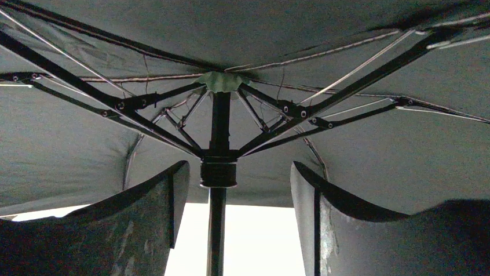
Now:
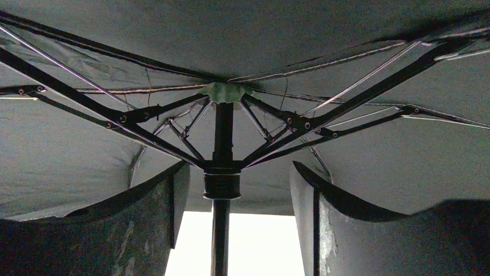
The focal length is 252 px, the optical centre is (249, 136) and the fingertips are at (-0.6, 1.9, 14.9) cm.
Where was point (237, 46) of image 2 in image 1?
[234, 34]
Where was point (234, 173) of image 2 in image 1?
[230, 162]
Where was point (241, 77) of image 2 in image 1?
[238, 67]
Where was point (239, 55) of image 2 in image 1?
[236, 43]
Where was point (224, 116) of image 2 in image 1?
[221, 105]
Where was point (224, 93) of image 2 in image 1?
[221, 82]
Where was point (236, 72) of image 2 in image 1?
[233, 61]
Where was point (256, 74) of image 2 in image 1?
[253, 63]
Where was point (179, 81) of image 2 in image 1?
[176, 70]
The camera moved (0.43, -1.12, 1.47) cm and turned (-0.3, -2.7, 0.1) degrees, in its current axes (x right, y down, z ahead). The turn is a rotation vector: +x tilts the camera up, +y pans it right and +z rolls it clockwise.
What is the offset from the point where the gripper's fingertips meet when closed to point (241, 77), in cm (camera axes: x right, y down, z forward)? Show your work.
Same point in image 1: (238, 67)
Lens distortion: small, but the point shifts too little to triangulate reliably
Depth by eye ≈ 15.5 cm
Right of the camera = (x − centre x) × depth ÷ focal length = (241 − 249) × 15.5 ÷ 252 = -0.5 cm
Down from the camera = (y − centre y) × depth ÷ focal length = (77 − 136) × 15.5 ÷ 252 = -3.6 cm
Offset = (right, down, depth) − fingertips = (-0.5, -3.6, 15.5) − (-0.6, 1.9, 14.9) = (0.1, -5.5, 0.6) cm
Would the fingertips close on that exact spot? no
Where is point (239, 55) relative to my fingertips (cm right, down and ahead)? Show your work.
Same point in image 1: (236, 43)
Lens distortion: small, but the point shifts too little to triangulate reliably
Depth by eye ≈ 13.7 cm
Right of the camera = (x − centre x) × depth ÷ focal length = (239 − 249) × 13.7 ÷ 252 = -0.5 cm
Down from the camera = (y − centre y) × depth ÷ focal length = (55 − 136) × 13.7 ÷ 252 = -4.4 cm
Offset = (right, down, depth) − fingertips = (-0.5, -4.4, 13.7) − (-0.6, 1.9, 14.9) = (0.1, -6.3, -1.2) cm
Would the fingertips close on that exact spot? no
